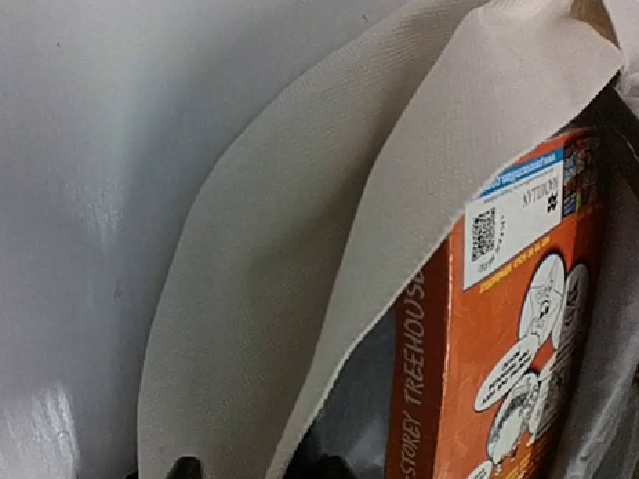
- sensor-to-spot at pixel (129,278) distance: 0.103 m
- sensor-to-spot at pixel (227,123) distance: 0.111 m
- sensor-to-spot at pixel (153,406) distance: 0.102 m
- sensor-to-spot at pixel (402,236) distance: 0.091 m
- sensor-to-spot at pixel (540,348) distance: 0.151 m
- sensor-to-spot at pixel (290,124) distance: 0.107 m
